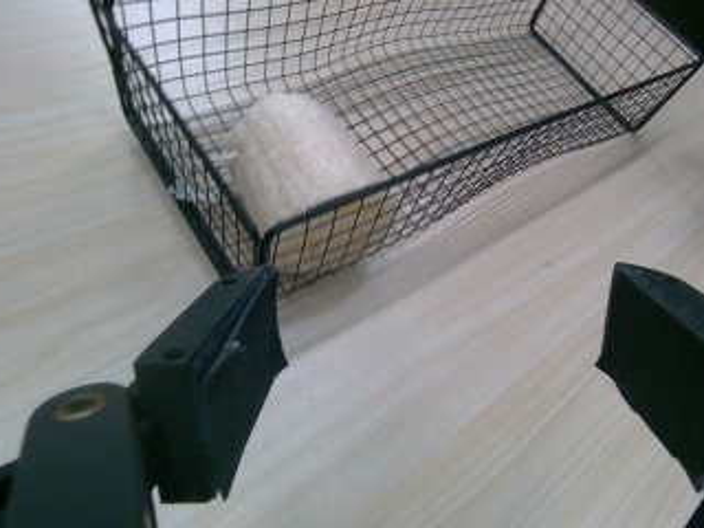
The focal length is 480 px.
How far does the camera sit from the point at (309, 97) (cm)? 24.5 centimeters from the camera.
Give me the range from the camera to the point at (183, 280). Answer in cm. Estimated at 24.4 centimeters.
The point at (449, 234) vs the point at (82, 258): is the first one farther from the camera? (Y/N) Y
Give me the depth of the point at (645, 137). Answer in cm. It's about 39.5 centimeters away.
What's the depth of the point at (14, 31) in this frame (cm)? About 29.9 centimeters.
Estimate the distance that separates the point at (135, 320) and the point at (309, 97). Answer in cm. Around 13.6 centimeters, point to point.
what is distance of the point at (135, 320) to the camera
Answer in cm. Looks like 23.0 centimeters.
